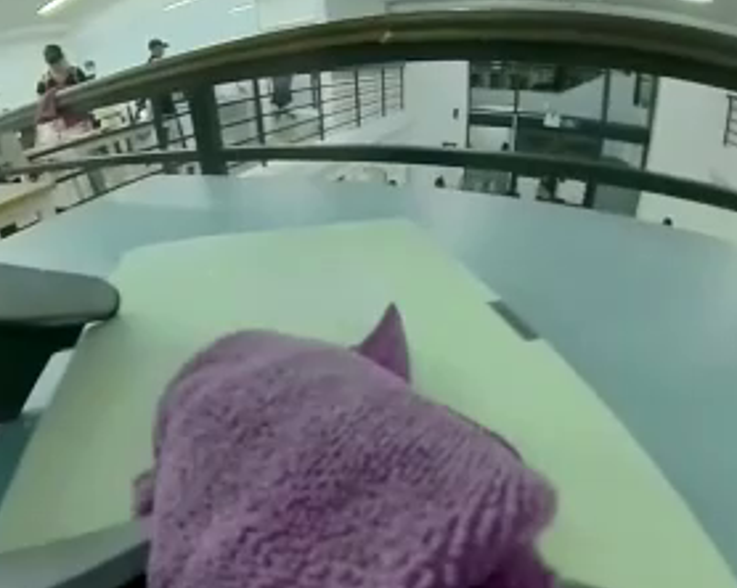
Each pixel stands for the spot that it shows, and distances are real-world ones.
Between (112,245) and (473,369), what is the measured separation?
0.502 meters

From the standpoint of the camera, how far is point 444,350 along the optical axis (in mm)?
185

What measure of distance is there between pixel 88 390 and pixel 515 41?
0.720 meters

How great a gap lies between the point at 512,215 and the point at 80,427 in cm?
55.6

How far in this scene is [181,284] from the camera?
0.234m

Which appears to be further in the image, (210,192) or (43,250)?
(210,192)

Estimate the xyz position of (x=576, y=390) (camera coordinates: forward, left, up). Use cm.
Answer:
(17.4, -9.2, -4.0)

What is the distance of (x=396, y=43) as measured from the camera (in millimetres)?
636

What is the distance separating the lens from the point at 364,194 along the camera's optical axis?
2.117 ft

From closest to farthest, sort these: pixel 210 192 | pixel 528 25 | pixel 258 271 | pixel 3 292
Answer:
1. pixel 3 292
2. pixel 258 271
3. pixel 528 25
4. pixel 210 192

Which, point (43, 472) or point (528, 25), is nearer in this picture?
point (43, 472)

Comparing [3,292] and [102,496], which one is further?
[3,292]

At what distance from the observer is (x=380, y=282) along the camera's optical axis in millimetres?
241

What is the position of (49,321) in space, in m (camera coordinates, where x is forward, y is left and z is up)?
(0.180, 0.180, -0.015)

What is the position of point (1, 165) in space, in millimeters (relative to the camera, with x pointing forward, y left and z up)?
(1355, 1712, 676)

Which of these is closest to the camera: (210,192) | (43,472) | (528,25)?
(43,472)

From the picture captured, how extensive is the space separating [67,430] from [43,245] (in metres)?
0.531

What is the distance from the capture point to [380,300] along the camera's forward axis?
0.725 feet

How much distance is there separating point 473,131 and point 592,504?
7205mm

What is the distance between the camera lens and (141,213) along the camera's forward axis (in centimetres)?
58.9

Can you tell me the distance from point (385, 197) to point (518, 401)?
505mm

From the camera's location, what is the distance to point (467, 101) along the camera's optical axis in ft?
21.564

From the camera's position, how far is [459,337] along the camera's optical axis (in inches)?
7.64
